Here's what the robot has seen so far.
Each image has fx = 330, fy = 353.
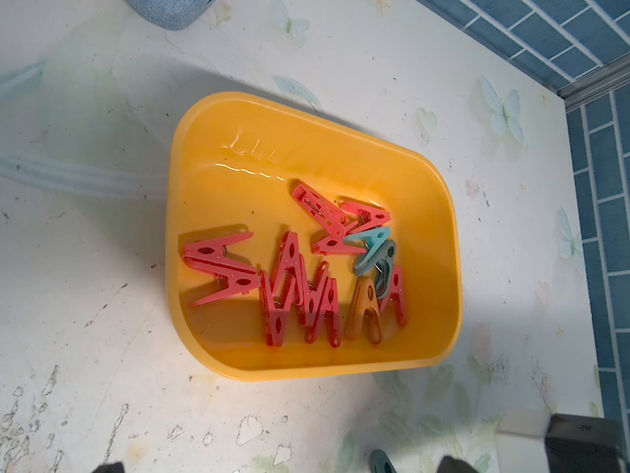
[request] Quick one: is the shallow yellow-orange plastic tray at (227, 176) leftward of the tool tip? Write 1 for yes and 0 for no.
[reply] 1
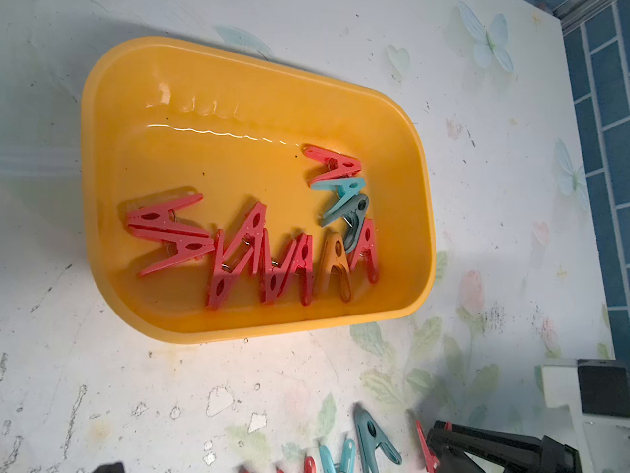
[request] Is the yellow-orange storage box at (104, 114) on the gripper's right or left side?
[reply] left
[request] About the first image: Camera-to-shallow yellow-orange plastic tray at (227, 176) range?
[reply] 26.5 cm
